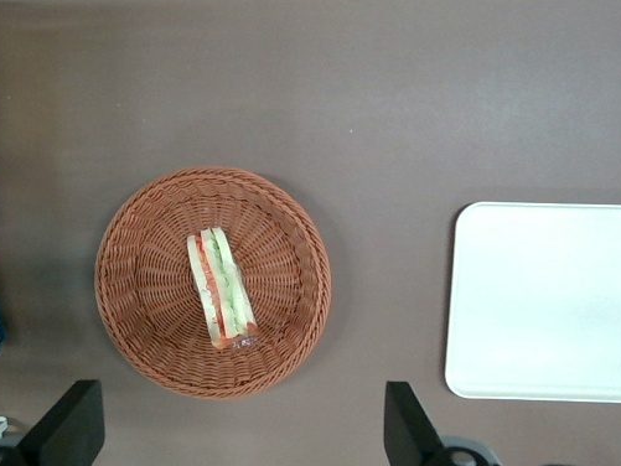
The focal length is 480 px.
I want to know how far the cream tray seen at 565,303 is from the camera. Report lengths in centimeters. 64.7 centimeters
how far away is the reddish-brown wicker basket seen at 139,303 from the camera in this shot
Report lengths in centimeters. 62.7 centimeters
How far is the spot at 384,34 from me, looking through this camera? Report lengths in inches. 23.8 inches
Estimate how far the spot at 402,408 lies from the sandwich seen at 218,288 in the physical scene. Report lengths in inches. 17.2 inches
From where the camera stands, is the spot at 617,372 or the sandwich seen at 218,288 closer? the sandwich seen at 218,288
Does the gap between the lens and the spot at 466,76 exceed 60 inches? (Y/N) N
